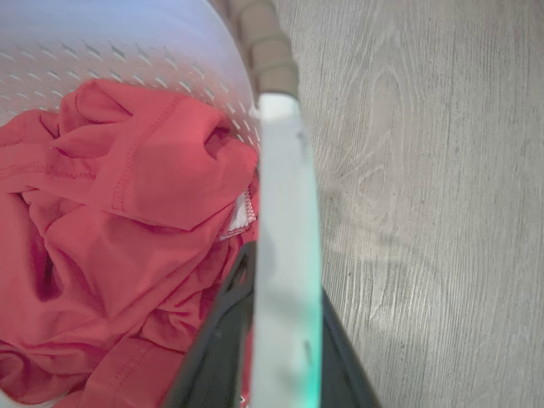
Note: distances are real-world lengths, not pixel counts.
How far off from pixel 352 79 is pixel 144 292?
0.30 metres

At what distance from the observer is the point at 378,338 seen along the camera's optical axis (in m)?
0.28

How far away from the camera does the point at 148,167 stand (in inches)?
5.01

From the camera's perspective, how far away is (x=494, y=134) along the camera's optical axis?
29.9cm

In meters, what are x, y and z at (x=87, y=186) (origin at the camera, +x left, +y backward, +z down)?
(0.098, -0.146, -0.009)

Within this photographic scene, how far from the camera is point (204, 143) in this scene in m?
0.13

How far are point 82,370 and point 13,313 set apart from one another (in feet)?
0.17

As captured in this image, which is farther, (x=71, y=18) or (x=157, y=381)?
(x=157, y=381)

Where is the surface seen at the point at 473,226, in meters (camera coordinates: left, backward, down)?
(-0.209, -0.290, 0.023)

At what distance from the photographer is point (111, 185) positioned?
13.3 centimetres

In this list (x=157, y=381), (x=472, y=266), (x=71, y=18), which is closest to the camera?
(x=71, y=18)

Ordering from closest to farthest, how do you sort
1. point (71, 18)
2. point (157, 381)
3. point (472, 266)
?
1. point (71, 18)
2. point (157, 381)
3. point (472, 266)

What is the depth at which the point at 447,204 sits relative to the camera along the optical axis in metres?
0.29

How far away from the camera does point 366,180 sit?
303mm

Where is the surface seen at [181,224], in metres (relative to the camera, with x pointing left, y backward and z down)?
(0.046, -0.139, 0.010)

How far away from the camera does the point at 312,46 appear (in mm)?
321

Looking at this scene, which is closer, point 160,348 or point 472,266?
point 160,348

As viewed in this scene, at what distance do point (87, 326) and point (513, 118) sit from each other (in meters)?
0.43

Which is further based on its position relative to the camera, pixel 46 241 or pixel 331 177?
pixel 331 177

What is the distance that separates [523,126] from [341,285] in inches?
10.31

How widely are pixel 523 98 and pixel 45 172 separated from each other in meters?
0.44

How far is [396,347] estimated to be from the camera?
282 millimetres

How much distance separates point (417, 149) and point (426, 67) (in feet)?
0.32
